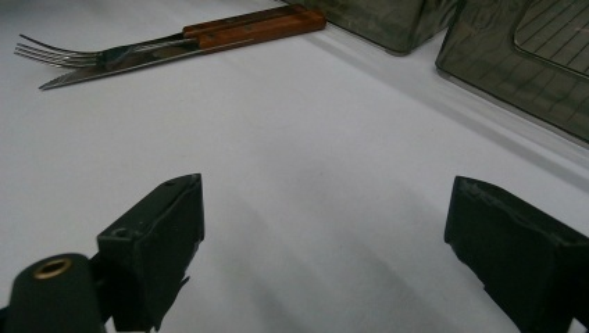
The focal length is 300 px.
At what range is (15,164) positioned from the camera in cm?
15.9

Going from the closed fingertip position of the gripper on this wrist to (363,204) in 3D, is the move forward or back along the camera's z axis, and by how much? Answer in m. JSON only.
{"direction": "forward", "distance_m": 0.025}

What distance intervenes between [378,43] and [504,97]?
0.089 metres

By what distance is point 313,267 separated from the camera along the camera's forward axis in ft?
0.392

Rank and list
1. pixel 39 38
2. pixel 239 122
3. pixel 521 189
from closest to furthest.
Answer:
pixel 521 189, pixel 239 122, pixel 39 38

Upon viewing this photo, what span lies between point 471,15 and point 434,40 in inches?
2.35

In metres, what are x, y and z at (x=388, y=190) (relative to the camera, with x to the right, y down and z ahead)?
(0.044, 0.011, 0.141)

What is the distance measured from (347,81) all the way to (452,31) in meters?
0.066

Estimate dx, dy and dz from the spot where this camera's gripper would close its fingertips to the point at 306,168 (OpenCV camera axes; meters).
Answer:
(-0.003, -0.006, 0.039)

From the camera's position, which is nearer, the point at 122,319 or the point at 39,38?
the point at 122,319

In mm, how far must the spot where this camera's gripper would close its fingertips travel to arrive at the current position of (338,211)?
29

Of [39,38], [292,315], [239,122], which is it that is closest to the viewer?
[292,315]

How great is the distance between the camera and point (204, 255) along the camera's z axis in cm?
12.4

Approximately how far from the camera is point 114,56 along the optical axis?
216 millimetres

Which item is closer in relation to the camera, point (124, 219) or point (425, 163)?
point (124, 219)

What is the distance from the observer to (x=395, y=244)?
0.125 metres

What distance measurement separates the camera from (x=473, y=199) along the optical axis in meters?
0.080

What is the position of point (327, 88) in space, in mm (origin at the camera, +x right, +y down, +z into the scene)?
(21, -50, 191)

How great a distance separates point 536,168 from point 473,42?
0.077 meters

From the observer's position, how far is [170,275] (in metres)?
0.070

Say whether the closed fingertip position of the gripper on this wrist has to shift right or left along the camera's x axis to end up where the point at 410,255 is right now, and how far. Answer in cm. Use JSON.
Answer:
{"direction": "right", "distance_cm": 3.8}

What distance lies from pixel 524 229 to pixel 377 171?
0.283ft

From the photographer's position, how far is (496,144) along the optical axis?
15.8 centimetres

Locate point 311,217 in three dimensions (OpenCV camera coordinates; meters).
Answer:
(0.008, 0.022, 0.134)

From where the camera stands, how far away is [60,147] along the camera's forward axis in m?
0.166

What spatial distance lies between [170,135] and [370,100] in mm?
118
